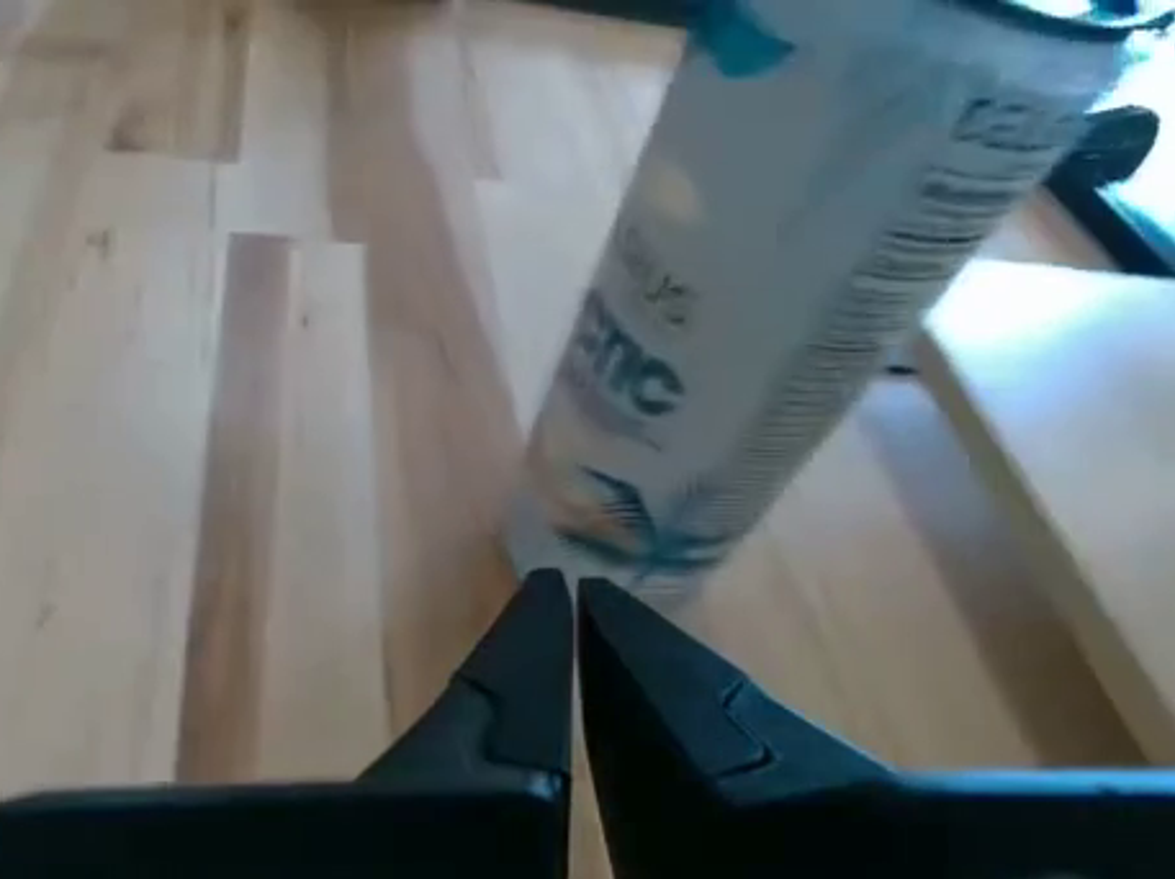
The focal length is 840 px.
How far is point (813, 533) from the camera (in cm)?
25.1
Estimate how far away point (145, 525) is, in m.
0.203
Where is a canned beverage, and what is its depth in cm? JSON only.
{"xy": [870, 116], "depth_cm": 11.6}
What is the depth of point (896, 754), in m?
0.210
